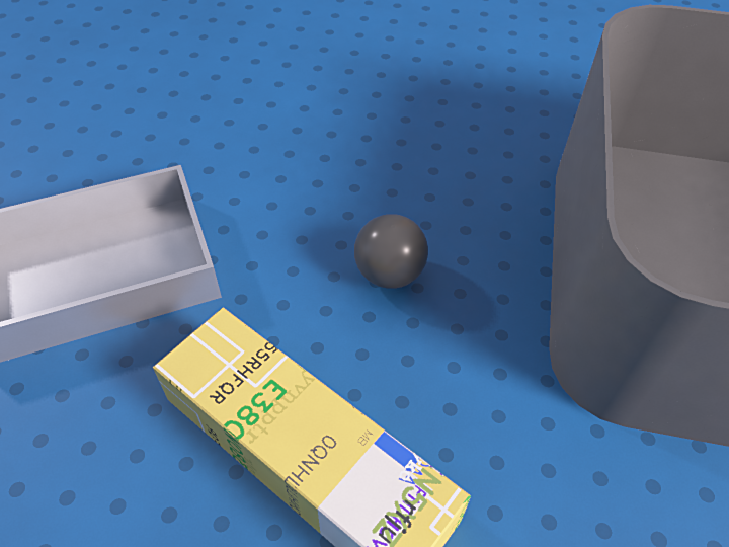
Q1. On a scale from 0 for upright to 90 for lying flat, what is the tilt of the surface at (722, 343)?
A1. approx. 0 deg

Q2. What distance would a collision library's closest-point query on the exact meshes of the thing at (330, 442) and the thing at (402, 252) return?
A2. approx. 7 centimeters

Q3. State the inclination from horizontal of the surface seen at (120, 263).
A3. approx. 0 deg

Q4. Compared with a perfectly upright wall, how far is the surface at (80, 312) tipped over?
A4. approx. 0 deg

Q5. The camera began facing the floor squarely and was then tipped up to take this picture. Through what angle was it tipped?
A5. approx. 38 deg

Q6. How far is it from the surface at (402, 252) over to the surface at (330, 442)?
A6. approx. 11 centimeters

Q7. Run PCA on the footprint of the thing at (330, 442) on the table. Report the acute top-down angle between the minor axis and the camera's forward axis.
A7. approx. 39 deg

